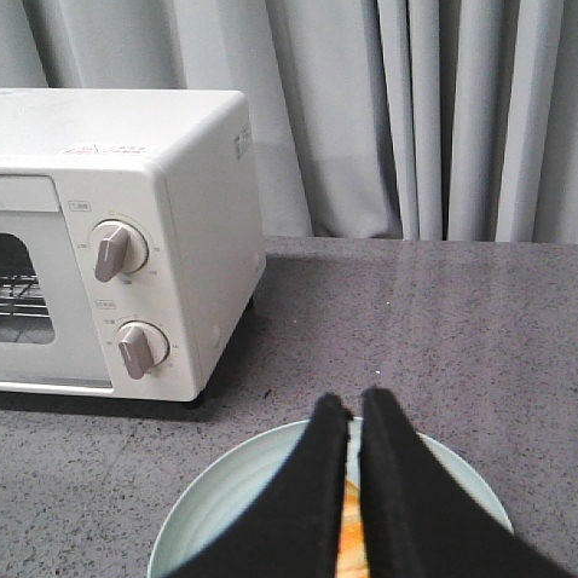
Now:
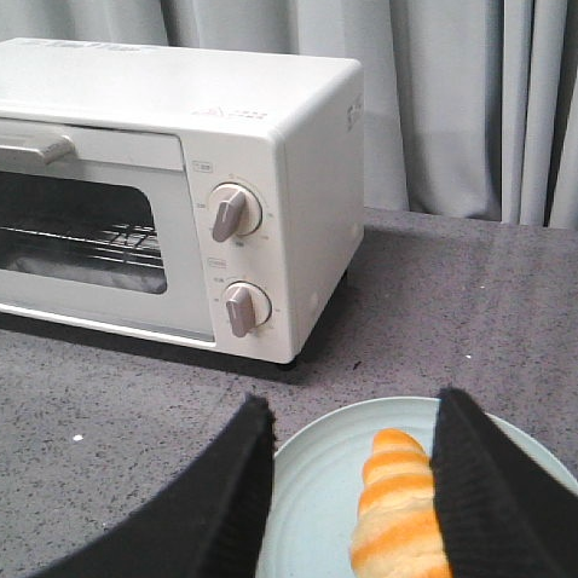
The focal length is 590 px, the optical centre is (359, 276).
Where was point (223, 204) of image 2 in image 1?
[103, 243]
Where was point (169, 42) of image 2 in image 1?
[49, 84]
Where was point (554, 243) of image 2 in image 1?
[452, 255]
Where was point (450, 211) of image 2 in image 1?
[353, 233]
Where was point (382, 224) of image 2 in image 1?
[287, 251]
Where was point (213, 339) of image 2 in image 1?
[110, 384]
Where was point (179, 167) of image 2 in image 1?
[55, 208]
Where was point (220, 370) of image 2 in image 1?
[122, 417]
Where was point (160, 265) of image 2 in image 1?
[46, 313]
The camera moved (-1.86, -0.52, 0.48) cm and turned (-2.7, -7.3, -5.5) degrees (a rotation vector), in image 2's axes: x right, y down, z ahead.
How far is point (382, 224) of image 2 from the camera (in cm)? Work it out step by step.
Same point in image 1: (287, 251)
Lens distortion: small
With the camera's turn undone = (287, 251) rotated by (2.7, 7.3, 5.5) degrees = (366, 220)
Shift in x = 366 - 382 = -16 px
Pixels from centre = 366 - 359 = 7 px
Depth = (focal length * move right - pixels from centre * move ahead) / shift = (590 * (-1.86) - 7 * 0.48) / (-16) = (-1097.4 - 3.36) / (-16) = -1100.76 / (-16) = 68.8 cm
